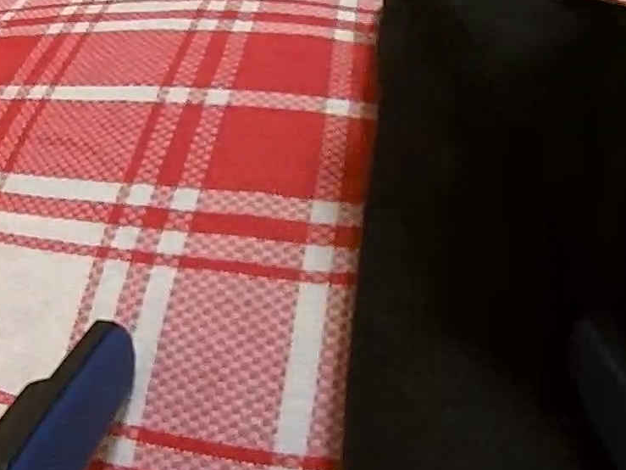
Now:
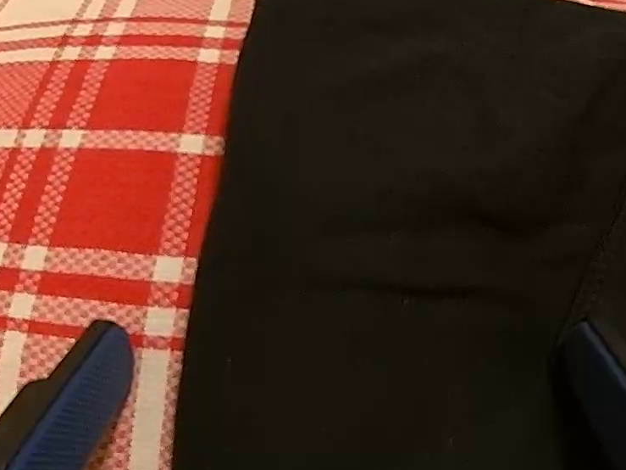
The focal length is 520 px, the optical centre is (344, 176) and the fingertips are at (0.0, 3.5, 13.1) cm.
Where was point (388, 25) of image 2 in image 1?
[512, 17]
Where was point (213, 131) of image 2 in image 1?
[357, 98]
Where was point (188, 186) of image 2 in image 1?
[338, 142]
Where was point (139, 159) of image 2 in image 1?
[288, 117]
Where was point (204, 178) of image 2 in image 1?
[353, 137]
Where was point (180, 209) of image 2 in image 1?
[332, 162]
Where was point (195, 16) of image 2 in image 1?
[326, 1]
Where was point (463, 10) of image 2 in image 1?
[574, 8]
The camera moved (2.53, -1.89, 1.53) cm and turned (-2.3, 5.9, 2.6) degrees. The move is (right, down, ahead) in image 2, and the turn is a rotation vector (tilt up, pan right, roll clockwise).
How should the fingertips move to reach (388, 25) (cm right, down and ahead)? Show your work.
Match in image 1: (512, 17)
Lens distortion: too large to triangulate
Estimated depth ≈ 15.9 cm
Right of the camera ≈ 1.4 cm
Down from the camera ≈ -4.8 cm
From the fingertips = (right, down, depth) - fingertips = (1.4, -4.8, 15.9) - (0.0, 3.5, 13.1) = (1.4, -8.3, 2.8) cm
If I closed now, would that point be between the fingertips? no
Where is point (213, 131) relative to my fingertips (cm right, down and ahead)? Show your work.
Match in image 1: (357, 98)
Lens distortion: small
Corrected for the turn = (357, 98) rotated by (2.3, -5.9, -2.6) degrees = (299, 77)
Parallax in x = 299 - 213 = 86 px
Pixels from centre = 299 - 344 = -45 px
Depth = (focal length · move right - pixels from centre · move ahead) / parallax = (520 · 2.53 - (-45) · 1.53) / 86 = (1315.6 - (-68.85)) / 86 = 1384.45 / 86 = 16.1 cm
Right of the camera = (x - centre x) · depth / focal length = (213 - 344) · 16.1 / 520 = -4.1 cm
Down from the camera = (y - centre y) · depth / focal length = (131 - 176) · 16.1 / 520 = -1.4 cm
From the fingertips = (right, down, depth) - fingertips = (-4.1, -1.4, 16.1) - (0.0, 3.5, 13.1) = (-4.1, -4.9, 3.0) cm
If I closed now, would that point be between the fingertips? no
